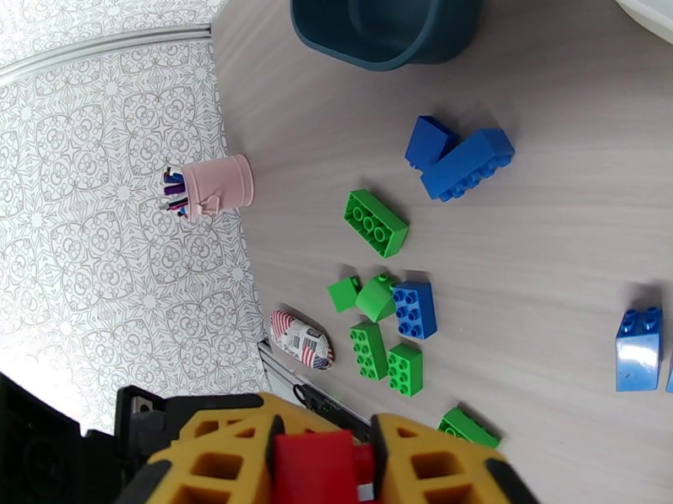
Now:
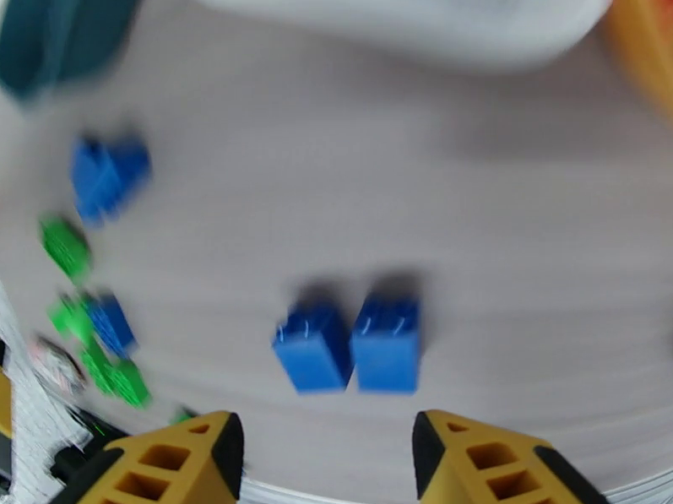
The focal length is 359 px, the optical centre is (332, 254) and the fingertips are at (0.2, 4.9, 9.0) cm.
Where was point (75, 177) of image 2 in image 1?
[410, 152]
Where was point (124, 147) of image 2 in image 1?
[489, 129]
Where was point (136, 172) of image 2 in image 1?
[505, 151]
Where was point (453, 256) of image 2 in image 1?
out of view
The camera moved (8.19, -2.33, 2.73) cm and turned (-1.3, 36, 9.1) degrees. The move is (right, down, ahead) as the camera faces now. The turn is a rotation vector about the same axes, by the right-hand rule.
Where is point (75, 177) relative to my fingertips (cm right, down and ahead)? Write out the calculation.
Same point in image 1: (410, 152)
Lens distortion: too large to triangulate
Estimated depth ≈ 21.2 cm
Right of the camera ≈ -19.7 cm
Down from the camera ≈ -5.9 cm
Offset = (right, down, depth) - fingertips = (-19.7, -5.9, 21.2) - (0.2, 4.9, 9.0) = (-19.9, -10.8, 12.2) cm
Between the fingers? no
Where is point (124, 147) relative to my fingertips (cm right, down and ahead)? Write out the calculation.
Same point in image 1: (489, 129)
Lens distortion: too large to triangulate
Estimated depth ≈ 18.7 cm
Right of the camera ≈ -13.0 cm
Down from the camera ≈ -6.7 cm
Offset = (right, down, depth) - fingertips = (-13.0, -6.7, 18.7) - (0.2, 4.9, 9.0) = (-13.2, -11.6, 9.7) cm
Between the fingers? no
